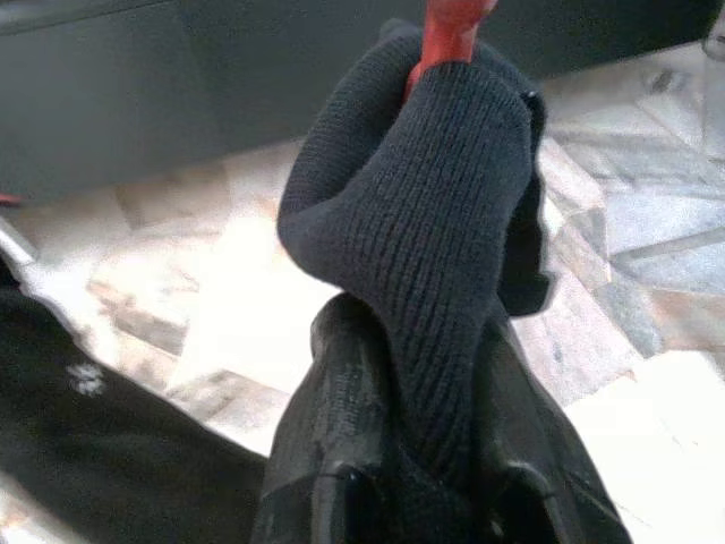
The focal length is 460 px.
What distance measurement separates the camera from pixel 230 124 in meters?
0.985

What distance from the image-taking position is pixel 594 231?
3.488ft

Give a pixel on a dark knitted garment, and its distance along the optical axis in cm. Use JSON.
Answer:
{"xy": [436, 261], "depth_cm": 6.1}

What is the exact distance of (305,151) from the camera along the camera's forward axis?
0.100 m

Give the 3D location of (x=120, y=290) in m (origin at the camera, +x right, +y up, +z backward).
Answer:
(-0.578, -0.043, -1.098)

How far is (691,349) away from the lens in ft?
2.821

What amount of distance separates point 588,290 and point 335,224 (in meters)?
1.014

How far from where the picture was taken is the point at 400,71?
9.2 cm

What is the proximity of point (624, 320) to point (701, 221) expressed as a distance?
0.363 meters

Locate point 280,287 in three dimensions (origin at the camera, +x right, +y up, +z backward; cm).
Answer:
(-18.9, -3.3, -105.4)

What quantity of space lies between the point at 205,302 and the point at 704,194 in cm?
121.2

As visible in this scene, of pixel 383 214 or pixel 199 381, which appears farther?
pixel 199 381

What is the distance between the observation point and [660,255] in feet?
3.285

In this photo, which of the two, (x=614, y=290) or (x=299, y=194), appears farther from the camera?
(x=614, y=290)

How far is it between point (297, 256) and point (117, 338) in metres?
1.069

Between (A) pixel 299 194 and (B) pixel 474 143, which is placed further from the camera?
(A) pixel 299 194

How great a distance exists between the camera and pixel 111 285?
1.112 metres

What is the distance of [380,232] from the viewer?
0.205 ft
